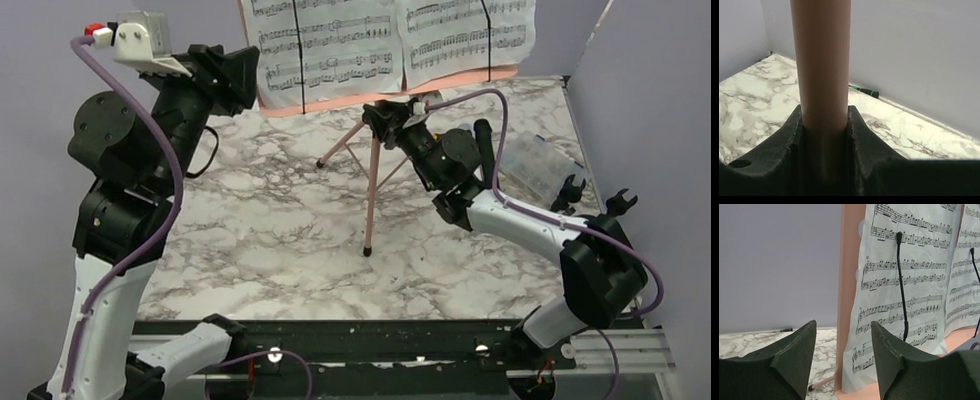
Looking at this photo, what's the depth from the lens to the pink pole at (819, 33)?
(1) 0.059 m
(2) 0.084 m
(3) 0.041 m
(2) 0.084 m
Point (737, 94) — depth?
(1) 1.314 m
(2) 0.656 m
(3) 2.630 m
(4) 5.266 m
(2) 0.656 m
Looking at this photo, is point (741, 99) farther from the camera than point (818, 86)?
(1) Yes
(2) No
(1) Yes
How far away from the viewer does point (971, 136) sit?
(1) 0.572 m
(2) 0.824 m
(1) 0.572 m
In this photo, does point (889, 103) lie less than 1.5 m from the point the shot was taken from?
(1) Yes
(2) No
(1) Yes
